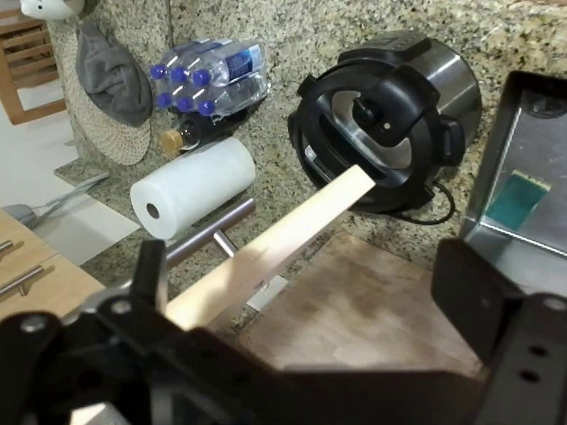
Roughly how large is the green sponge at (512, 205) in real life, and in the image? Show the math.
Real size ≈ 11.5 cm
Opposite edges: (500, 223), (532, 178)
Size in the image = √((532 - 500)² + (223 - 178)²) = 55 px
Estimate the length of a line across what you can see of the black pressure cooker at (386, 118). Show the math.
Real size ≈ 23.2 cm
Opposite edges: (319, 76), (457, 164)
Size in the image = √((457 - 319)² + (164 - 76)²) = 164 px
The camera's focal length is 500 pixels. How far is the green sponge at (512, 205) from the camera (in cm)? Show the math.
Distance from the camera = focal length × real size / size in the image = 500 × 11.5 / 55 = 104.5 cm
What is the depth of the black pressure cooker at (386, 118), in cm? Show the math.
Distance from the camera = focal length × real size / size in the image = 500 × 23.2 / 164 = 70.7 cm
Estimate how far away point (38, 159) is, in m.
1.729
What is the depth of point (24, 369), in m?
0.092
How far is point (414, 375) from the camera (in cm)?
9.6
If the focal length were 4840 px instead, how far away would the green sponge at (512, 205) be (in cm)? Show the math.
Distance from the camera = focal length × real size / size in the image = 4840 × 11.5 / 55 = 1012.0 cm
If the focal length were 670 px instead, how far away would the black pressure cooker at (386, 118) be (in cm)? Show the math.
Distance from the camera = focal length × real size / size in the image = 670 × 23.2 / 164 = 94.8 cm
